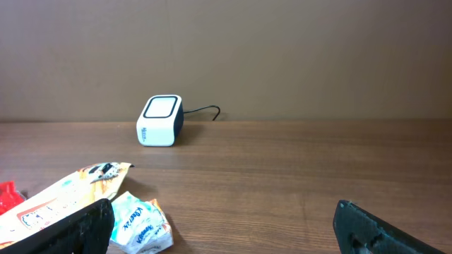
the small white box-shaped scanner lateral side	left
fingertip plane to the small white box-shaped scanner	401mm
